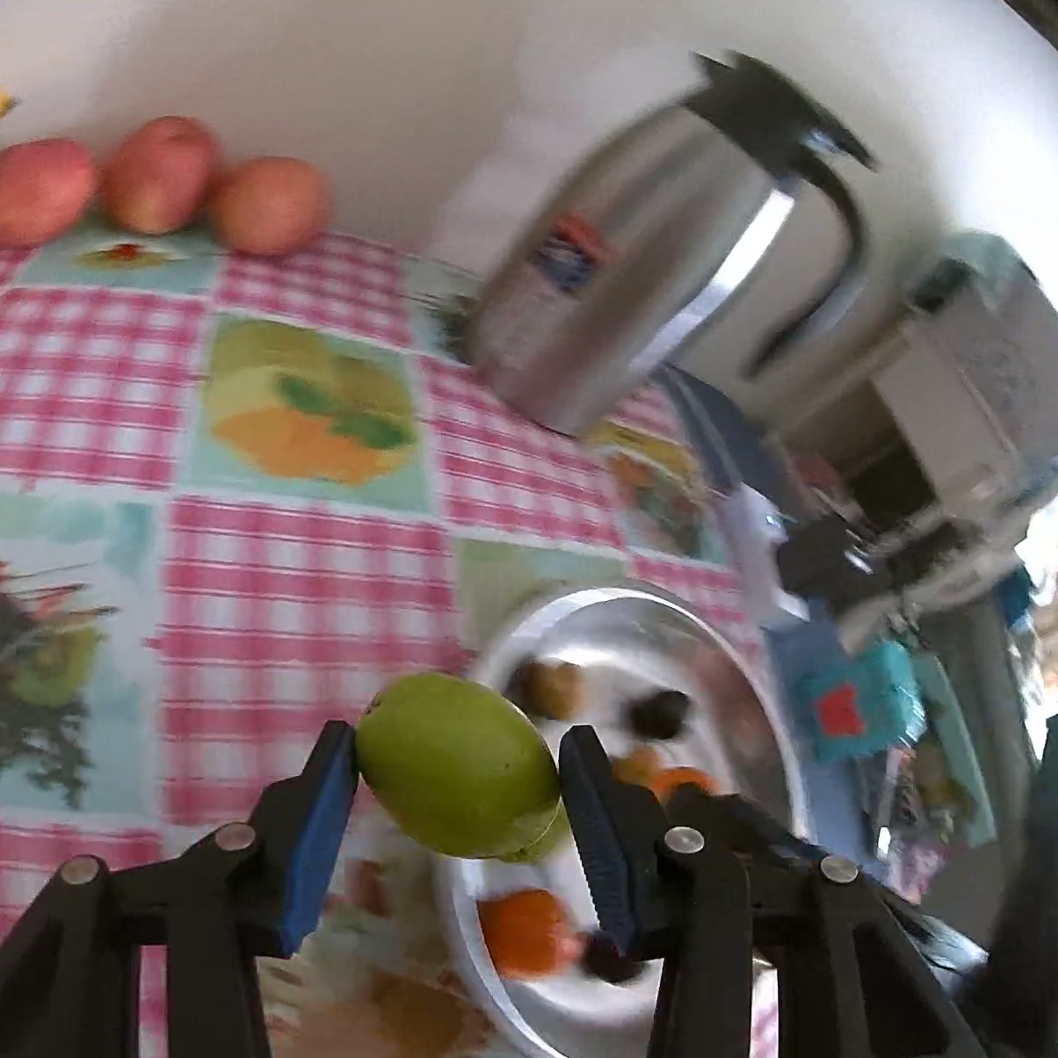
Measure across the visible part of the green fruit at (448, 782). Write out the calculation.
Actual span ≈ 3.6 cm
Endpoints: (393, 820), (534, 726)
Span in the image = √((534 − 393)² + (820 − 726)²) = 169 px
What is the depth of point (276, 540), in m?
0.206
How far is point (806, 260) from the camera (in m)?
0.379
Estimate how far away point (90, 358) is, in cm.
19.0
